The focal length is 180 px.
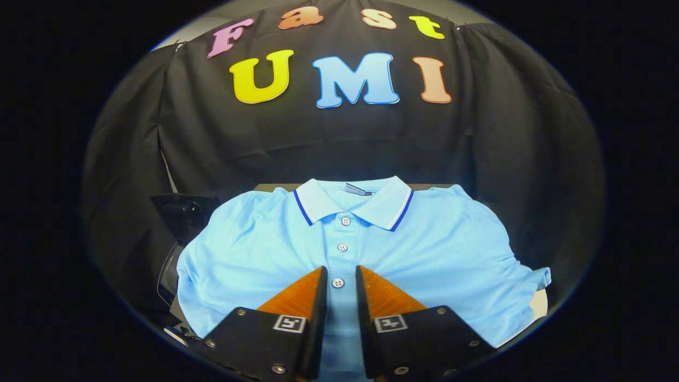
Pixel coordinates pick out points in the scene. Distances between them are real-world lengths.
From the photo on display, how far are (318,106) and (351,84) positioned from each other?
0.184 meters

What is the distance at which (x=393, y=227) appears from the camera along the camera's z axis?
6.87 inches

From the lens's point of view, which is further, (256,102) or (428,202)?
(256,102)

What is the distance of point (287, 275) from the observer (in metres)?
0.137

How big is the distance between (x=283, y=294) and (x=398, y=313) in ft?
0.234

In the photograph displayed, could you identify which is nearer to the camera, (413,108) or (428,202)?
(428,202)

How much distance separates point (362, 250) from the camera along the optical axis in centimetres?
15.6

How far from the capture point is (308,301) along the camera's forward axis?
8.7 centimetres

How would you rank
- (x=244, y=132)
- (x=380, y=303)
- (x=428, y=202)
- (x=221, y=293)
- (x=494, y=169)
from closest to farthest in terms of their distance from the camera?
1. (x=380, y=303)
2. (x=221, y=293)
3. (x=428, y=202)
4. (x=494, y=169)
5. (x=244, y=132)

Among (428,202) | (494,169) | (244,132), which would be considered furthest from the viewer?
(244,132)

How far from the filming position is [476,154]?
2.165 ft

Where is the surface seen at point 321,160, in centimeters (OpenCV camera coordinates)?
(-8.2, -16.3, 81.8)

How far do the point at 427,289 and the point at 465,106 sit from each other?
3.127 feet

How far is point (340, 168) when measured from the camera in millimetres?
839

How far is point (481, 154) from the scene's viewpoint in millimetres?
631

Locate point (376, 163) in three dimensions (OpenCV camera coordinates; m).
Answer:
(0.171, -0.151, 0.819)

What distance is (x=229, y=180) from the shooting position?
80.8 cm

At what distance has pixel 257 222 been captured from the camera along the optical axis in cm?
20.0

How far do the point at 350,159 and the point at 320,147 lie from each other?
152 mm

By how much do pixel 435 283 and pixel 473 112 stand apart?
93.2 centimetres

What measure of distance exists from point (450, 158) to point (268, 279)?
951mm

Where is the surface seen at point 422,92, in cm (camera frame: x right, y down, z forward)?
(36.4, -51.2, 62.8)

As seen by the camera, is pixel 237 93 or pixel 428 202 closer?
pixel 428 202
